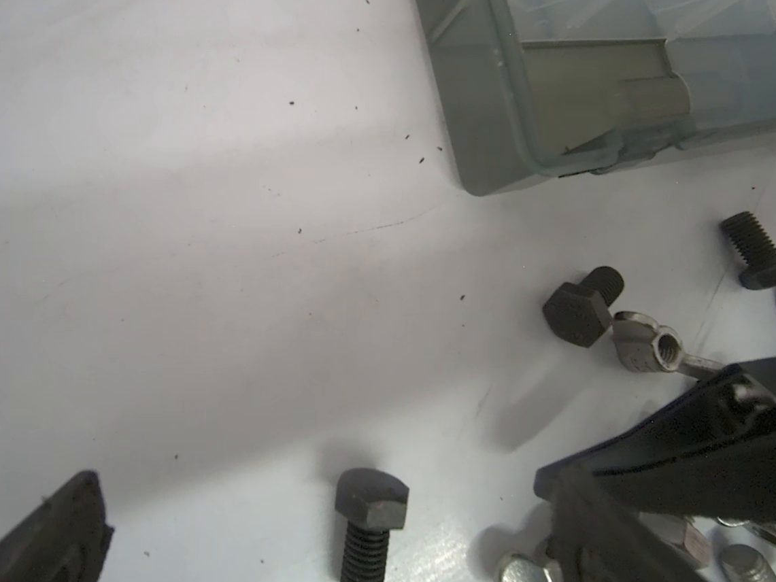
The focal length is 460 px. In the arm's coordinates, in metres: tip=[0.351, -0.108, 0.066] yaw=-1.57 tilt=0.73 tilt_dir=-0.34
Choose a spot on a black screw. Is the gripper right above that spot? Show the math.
Black screw: at (370, 491)
Going straight down, the gripper lands at: (273, 444)
Gap right in the picture ≈ 0.027 m
Gap up in the picture ≈ -0.011 m
Picture right, in the arm's axes = (cos(yaw), sin(yaw)) = (cos(-1.57), sin(-1.57)) = (0.001, -1.000)
Picture up, in the arm's axes = (-sin(yaw), cos(yaw)) = (1.000, 0.001)
Move = gap right × picture right + gap up × picture up = 0.027 × (0.001, -1.000) + (-0.011) × (1.000, 0.001) = (-0.011, -0.027) m
Target = tip + move = (0.351, -0.108) + (-0.011, -0.027) = (0.340, -0.135) m
Distance to move = √((-0.011)² + (-0.027)²) = 0.029 m
Lined up (within 0.02 m)? 0.029 ≥ 0.02, so no
